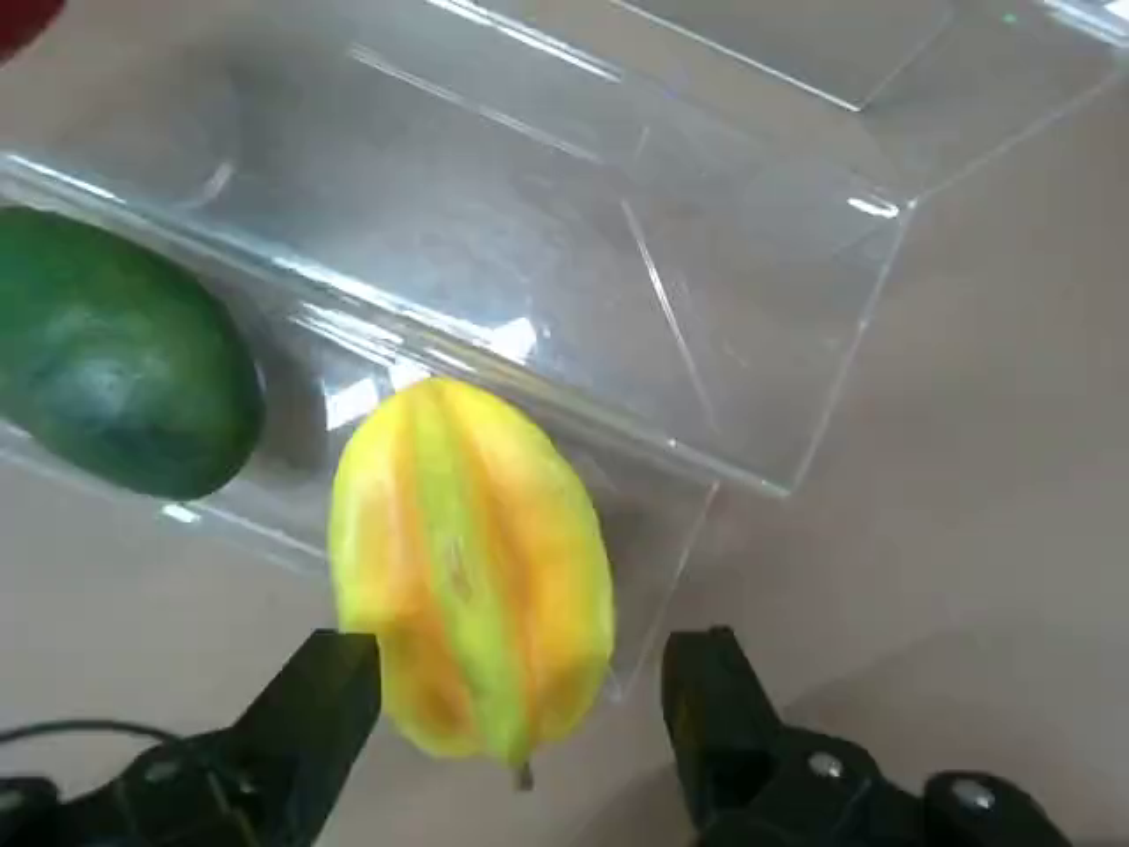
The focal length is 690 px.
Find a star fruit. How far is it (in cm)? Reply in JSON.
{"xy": [468, 565], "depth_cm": 15.8}
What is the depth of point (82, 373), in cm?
16.2
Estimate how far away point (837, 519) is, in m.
0.257
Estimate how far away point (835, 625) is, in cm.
25.8
